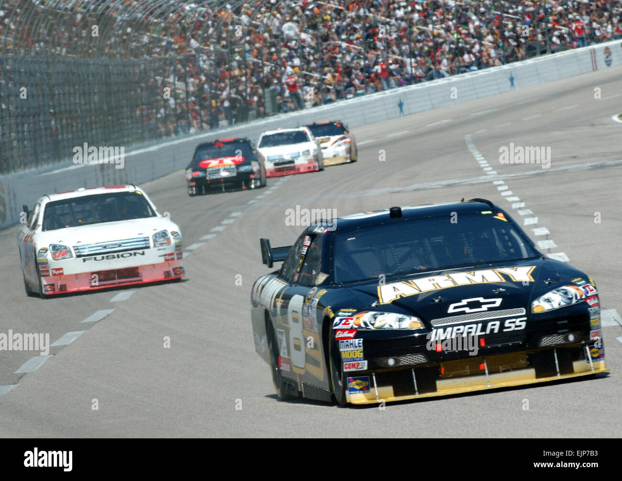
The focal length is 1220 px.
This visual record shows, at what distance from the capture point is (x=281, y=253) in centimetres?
907

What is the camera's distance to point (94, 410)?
8031mm

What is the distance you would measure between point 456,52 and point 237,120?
10761 millimetres

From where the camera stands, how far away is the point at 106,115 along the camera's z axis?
32.2 meters

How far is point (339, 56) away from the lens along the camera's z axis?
45.2m

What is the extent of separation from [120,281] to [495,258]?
8125 mm

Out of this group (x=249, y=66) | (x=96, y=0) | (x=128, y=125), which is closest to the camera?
(x=96, y=0)

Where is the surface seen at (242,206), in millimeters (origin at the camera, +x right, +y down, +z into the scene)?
(-1443, -719, 25609)

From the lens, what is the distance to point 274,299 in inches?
328

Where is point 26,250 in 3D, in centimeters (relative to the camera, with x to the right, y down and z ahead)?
(-361, 12, 1548)

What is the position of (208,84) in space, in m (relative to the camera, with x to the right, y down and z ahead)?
(-3.29, -5.01, 39.12)

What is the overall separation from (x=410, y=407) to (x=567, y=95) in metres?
41.0

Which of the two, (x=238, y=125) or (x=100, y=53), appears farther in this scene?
(x=238, y=125)

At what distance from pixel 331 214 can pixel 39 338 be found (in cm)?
1016

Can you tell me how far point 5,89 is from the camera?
24.5 metres

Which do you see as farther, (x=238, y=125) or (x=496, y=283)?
(x=238, y=125)

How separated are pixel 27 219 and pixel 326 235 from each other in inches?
355

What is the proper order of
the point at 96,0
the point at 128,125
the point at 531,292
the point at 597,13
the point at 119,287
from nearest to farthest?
the point at 531,292, the point at 119,287, the point at 96,0, the point at 128,125, the point at 597,13

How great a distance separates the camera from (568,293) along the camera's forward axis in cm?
702

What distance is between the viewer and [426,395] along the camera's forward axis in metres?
6.77

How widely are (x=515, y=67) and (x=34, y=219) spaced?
38.2 meters

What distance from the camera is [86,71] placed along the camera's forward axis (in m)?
30.1

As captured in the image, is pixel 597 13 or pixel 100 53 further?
pixel 597 13
